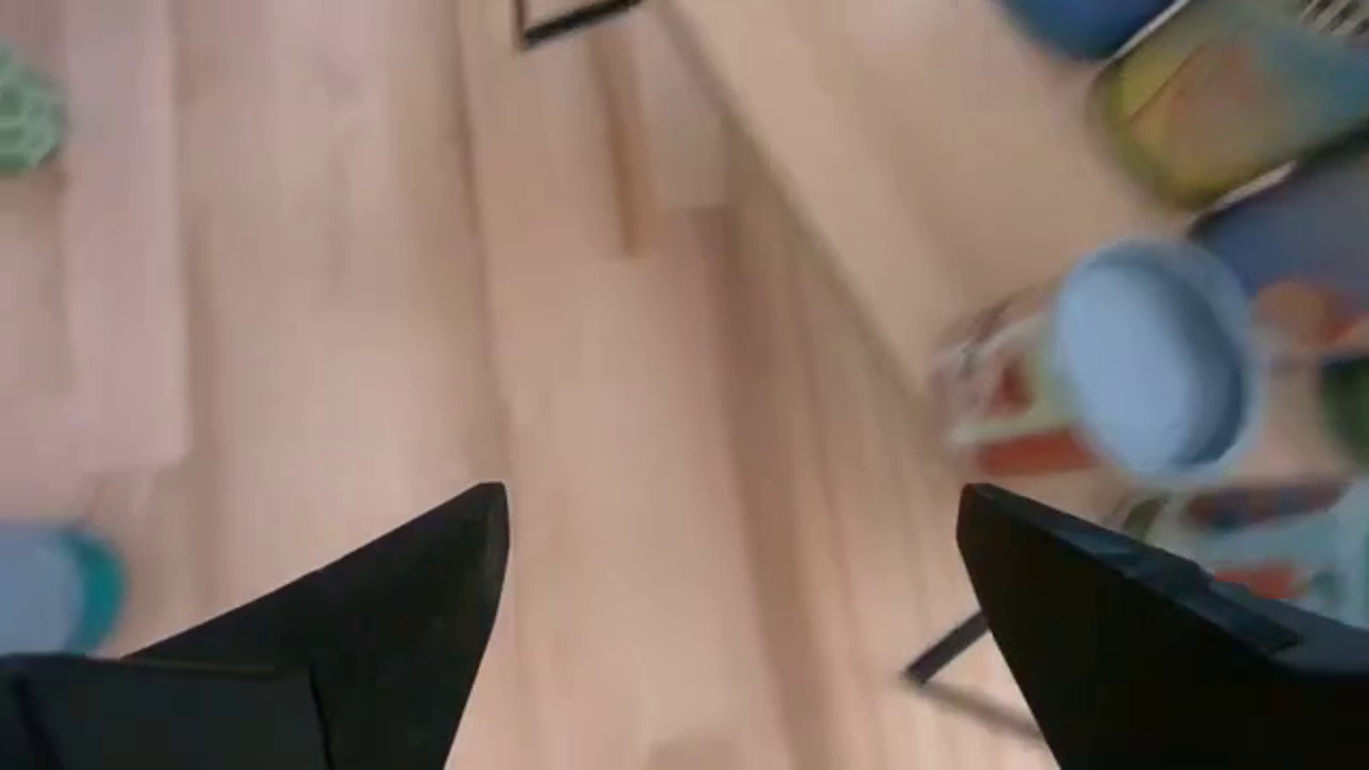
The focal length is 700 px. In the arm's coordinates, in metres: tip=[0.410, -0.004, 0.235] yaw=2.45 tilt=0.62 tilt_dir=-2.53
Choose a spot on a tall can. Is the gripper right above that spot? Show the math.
Tall can: pixel (1237, 88)
Spot straight below the gripper: (612, 540)
Gap right in the picture ≈ 0.172 m
Gap up in the picture ≈ 0.132 m
Picture right, in the arm's axes = (cos(yaw), sin(yaw)) = (cos(2.45), sin(2.45)) = (-0.770, 0.638)
Picture up, in the arm's axes = (-sin(yaw), cos(yaw)) = (-0.638, -0.770)
Move = gap right × picture right + gap up × picture up = 0.172 × (-0.770, 0.638) + 0.132 × (-0.638, -0.770) = (-0.217, 0.008) m
New position = tip + move = (0.410, -0.004) + (-0.217, 0.008) = (0.193, 0.004) m
Length of the move = √((-0.217)² + 0.008²) = 0.217 m
Lined up (within 0.02 m)? 0.217 ≥ 0.02, so no
